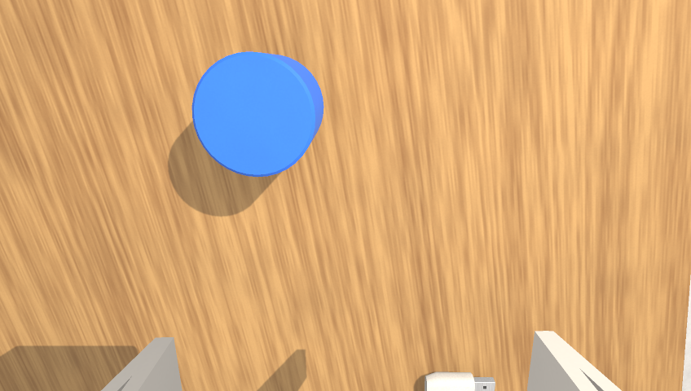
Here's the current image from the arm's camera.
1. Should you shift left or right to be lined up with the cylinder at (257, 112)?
Left, I think.
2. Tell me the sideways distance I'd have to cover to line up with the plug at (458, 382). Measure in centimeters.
6.0cm to the right, approximately.
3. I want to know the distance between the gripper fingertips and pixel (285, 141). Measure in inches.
It measures 3.4in.
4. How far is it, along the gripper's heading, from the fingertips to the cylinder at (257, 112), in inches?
Around 2.7in forward.
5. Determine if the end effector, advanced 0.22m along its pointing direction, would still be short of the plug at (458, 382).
no
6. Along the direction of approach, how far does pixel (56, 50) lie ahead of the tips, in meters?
Around 0.115m to go.
